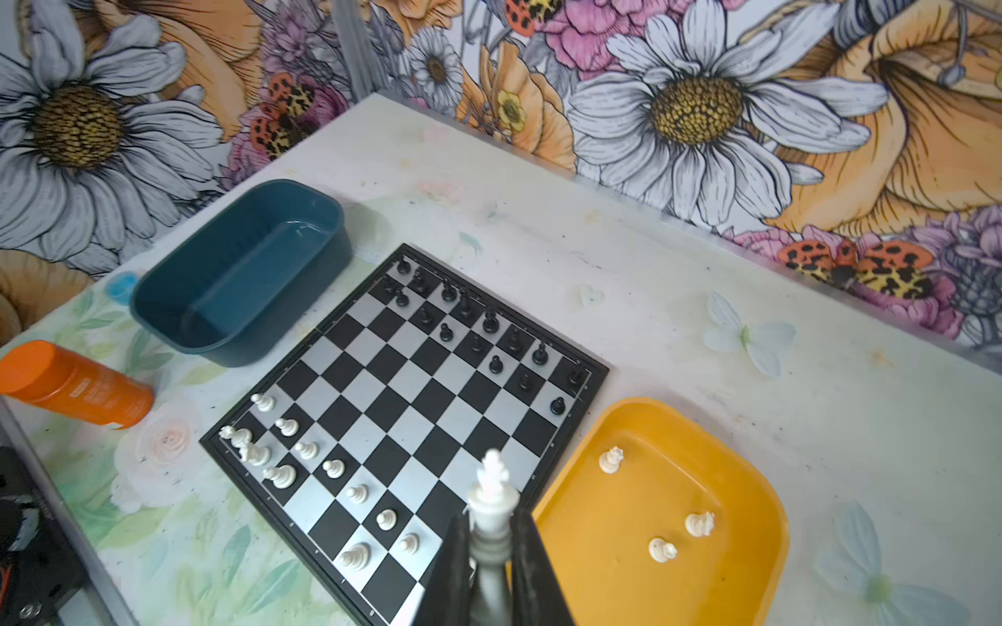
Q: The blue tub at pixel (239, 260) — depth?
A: 50.3 centimeters
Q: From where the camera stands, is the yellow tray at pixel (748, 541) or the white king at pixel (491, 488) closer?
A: the white king
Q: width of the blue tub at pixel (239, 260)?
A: 17.8 centimeters
